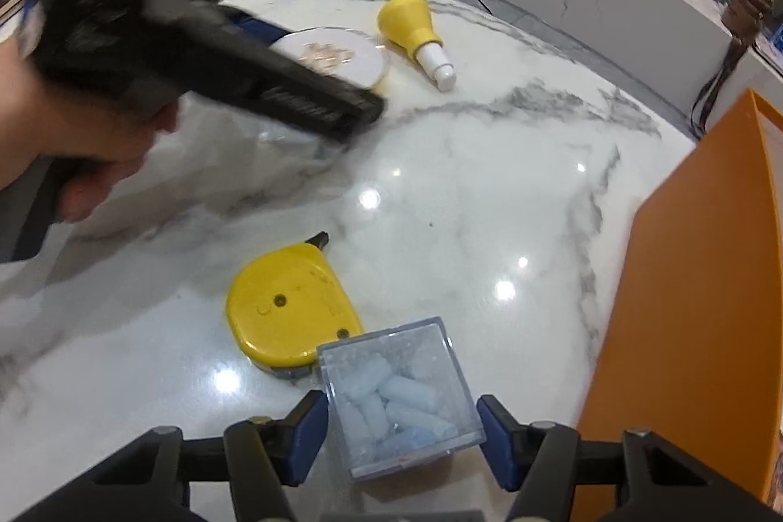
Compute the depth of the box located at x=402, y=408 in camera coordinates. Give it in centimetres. around 13.1 cm
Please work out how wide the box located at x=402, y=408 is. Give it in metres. around 0.043 m
